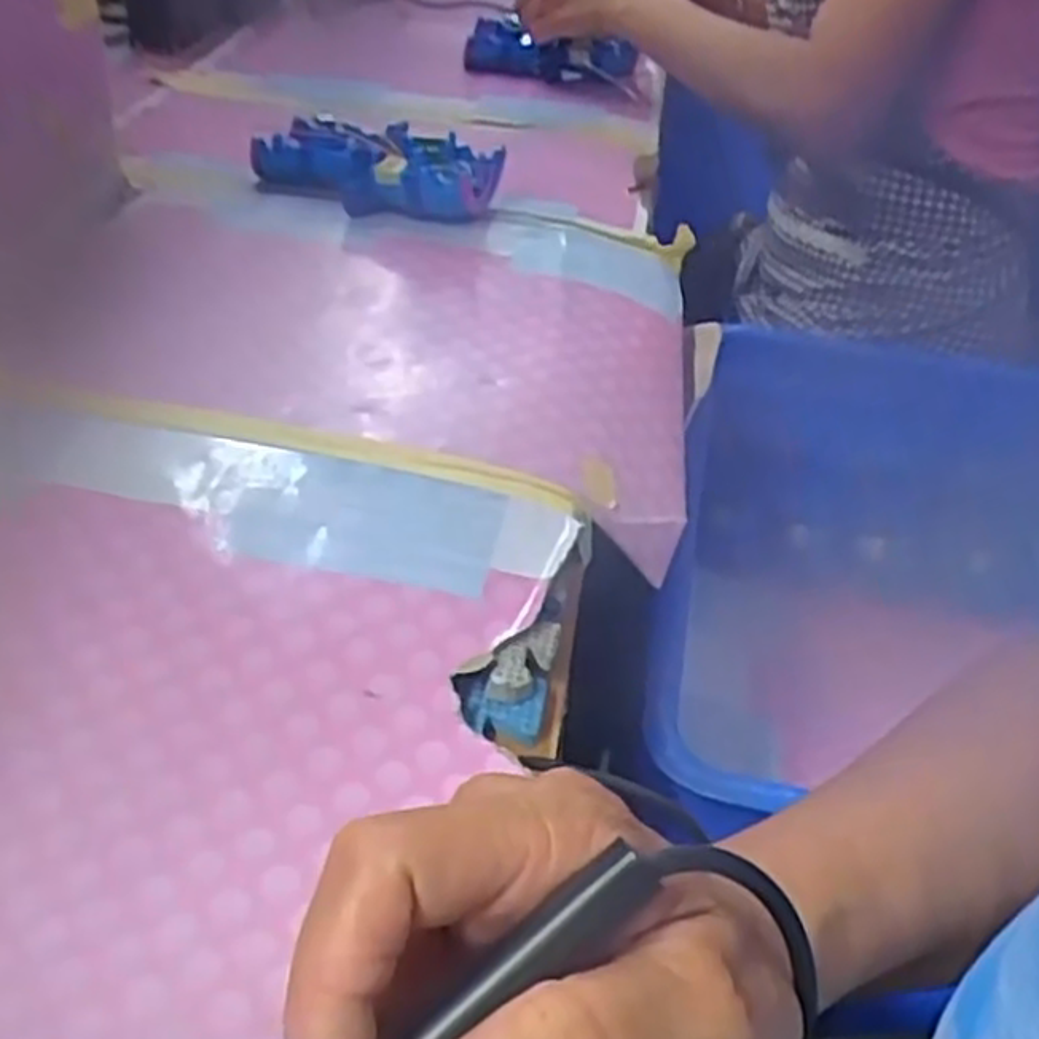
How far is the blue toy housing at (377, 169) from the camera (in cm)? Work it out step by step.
Endpoints: (249, 156), (501, 172)
Actual size: about 16.5 cm
Size in pixels = sqrt((501 - 249)^2 + (172 - 156)^2) = 253 px
Focal length: about 1080 px
Depth = focal length * actual size / size in pixels = 1080 * 16.5 / 253 = 70.4 cm
